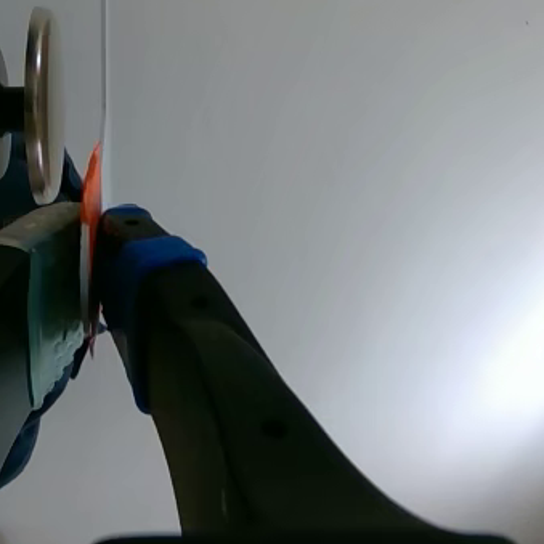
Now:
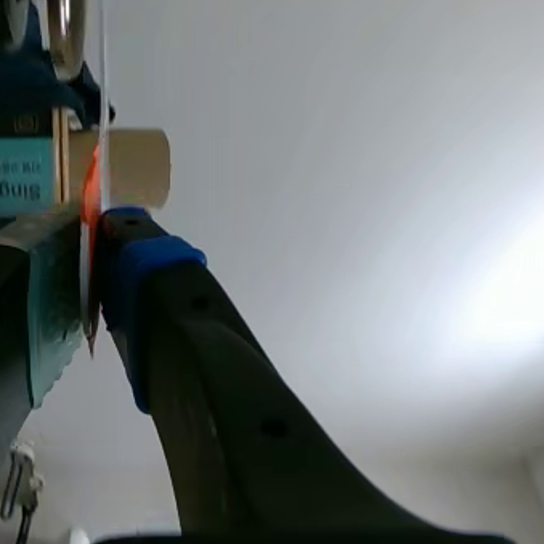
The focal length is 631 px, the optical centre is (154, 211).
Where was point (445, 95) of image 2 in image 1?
[421, 179]
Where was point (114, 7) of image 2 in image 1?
[99, 108]
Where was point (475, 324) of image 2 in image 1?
[475, 406]
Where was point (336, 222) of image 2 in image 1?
[326, 307]
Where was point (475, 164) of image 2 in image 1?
[458, 244]
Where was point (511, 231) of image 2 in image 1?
[500, 309]
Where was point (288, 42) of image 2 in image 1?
[266, 135]
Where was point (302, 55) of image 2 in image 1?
[281, 147]
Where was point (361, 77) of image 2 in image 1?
[339, 166]
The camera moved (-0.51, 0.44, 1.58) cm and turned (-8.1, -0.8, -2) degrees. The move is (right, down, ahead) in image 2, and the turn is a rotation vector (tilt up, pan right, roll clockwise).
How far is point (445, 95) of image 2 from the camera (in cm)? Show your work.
Same point in image 1: (421, 179)
Lens distortion: small
With the camera's turn undone = (421, 179) rotated by (8.1, 0.8, 2) degrees = (439, 98)
Parallax in x = 439 − 445 = -6 px, too small to triangulate
Depth ≈ 103.6 cm
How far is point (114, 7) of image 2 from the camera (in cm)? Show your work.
Same point in image 1: (99, 108)
Lens distortion: small
With the camera's turn undone = (99, 108) rotated by (8.1, 0.8, 2) degrees = (111, 12)
Parallax in y = 12 − 7 = 5 px, too small to triangulate
Depth ≈ 90.7 cm
